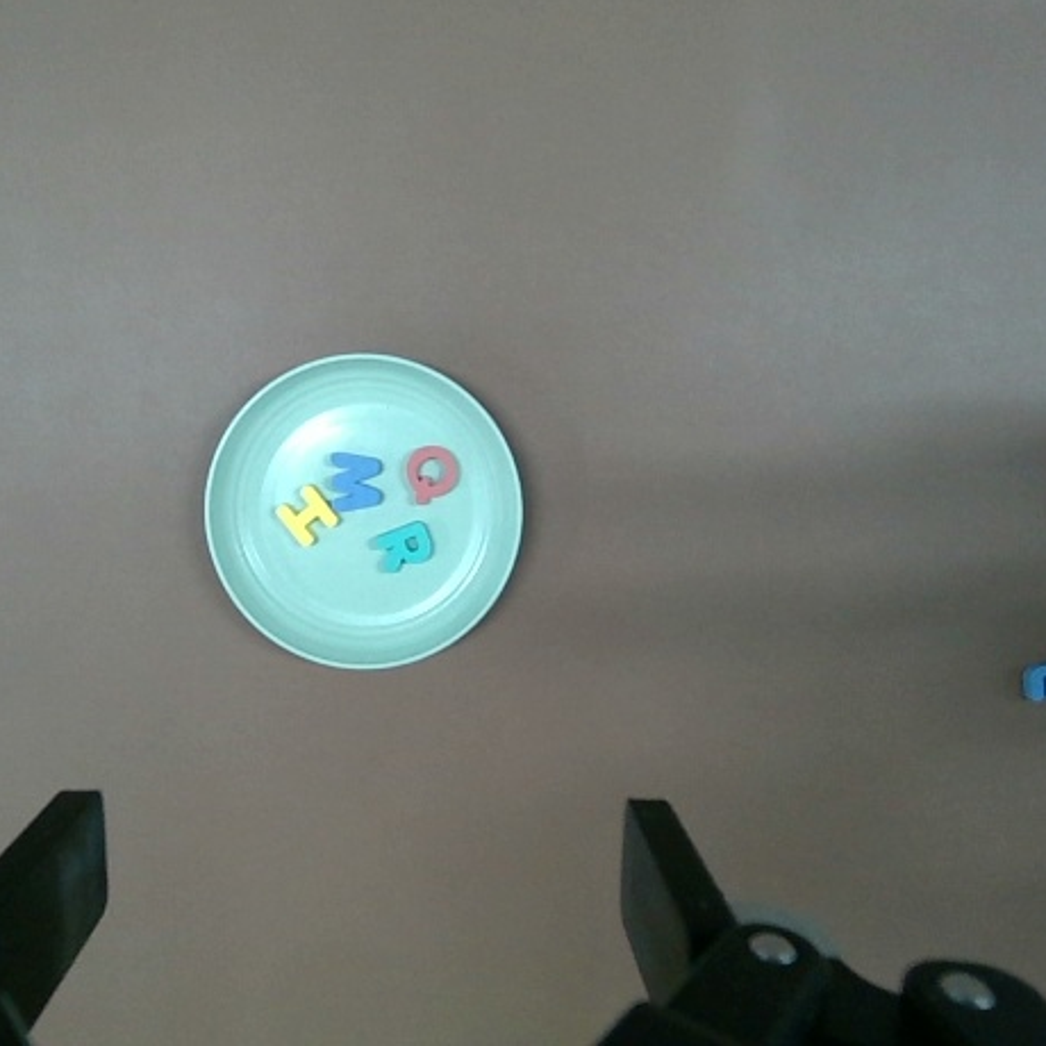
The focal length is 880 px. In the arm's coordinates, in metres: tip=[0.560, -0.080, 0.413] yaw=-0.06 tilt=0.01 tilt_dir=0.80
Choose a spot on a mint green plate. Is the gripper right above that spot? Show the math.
Mint green plate: pixel (396, 574)
Going straight down, the gripper lands at: (402, 554)
Error right in the picture ~ -0.004 m
Error up in the picture ~ -0.013 m
Picture right, in the arm's axes = (cos(yaw), sin(yaw)) = (cos(-0.06), sin(-0.06)) = (0.998, -0.060)
Picture up, in the arm's axes = (-sin(yaw), cos(yaw)) = (0.060, 0.998)
Move = error right * picture right + error up * picture up = -0.004 * (0.998, -0.060) + (-0.013) * (0.060, 0.998) = (-0.005, -0.013) m
New position = tip + move = (0.560, -0.080) + (-0.005, -0.013) = (0.555, -0.093) m
Length of the move = sqrt((-0.005)**2 + (-0.013)**2) = 0.014 m
Lined up (within 0.02 m)? 0.014 < 0.02, so yes
